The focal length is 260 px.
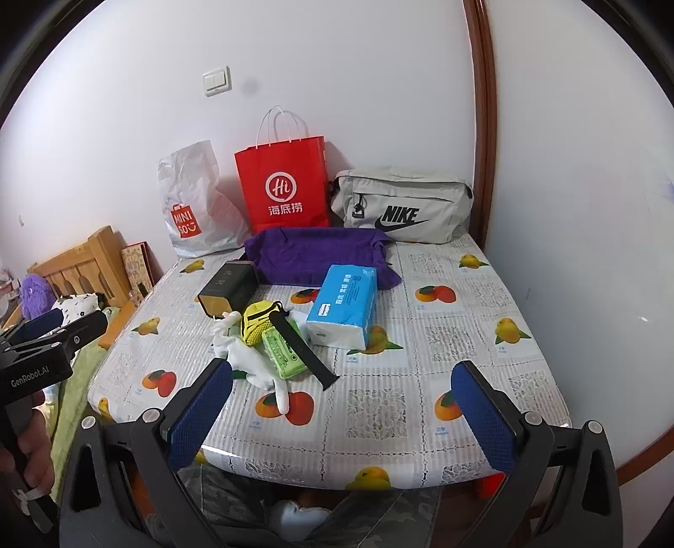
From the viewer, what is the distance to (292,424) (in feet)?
1.00

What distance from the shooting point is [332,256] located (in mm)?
631

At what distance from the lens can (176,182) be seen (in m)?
0.54

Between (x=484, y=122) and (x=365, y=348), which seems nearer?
(x=365, y=348)

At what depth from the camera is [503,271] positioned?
70.6 cm

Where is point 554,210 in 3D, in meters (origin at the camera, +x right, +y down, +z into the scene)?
(0.483, -0.174, 0.424)

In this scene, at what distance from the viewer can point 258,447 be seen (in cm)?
27.7

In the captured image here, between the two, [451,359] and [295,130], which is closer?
[451,359]

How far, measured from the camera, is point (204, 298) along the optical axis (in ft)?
1.49

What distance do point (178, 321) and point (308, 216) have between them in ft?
1.43

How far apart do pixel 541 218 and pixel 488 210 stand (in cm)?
27.7

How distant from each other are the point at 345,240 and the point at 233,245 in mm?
324

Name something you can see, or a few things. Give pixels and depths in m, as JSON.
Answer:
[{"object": "tissue pack", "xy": [343, 304], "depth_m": 0.402}, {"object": "black strap", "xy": [304, 351], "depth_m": 0.363}, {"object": "cloth", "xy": [320, 254], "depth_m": 0.644}, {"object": "pouch", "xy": [256, 323], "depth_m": 0.383}]

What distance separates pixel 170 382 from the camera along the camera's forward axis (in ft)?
1.17

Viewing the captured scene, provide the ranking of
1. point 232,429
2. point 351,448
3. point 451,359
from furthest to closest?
point 451,359
point 232,429
point 351,448

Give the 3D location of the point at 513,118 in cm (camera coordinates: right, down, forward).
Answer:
(47.2, -46.6, 48.7)

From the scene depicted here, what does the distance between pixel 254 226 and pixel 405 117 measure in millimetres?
560

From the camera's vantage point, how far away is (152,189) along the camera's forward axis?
725mm
